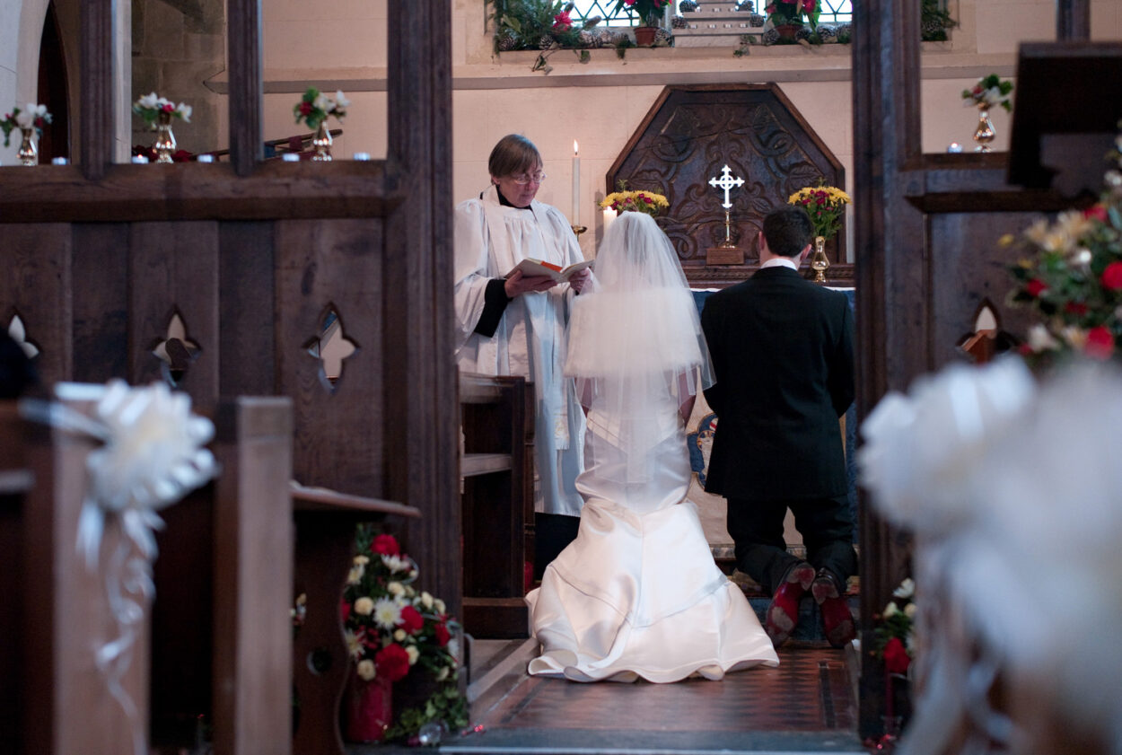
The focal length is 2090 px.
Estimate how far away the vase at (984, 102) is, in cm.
515.0
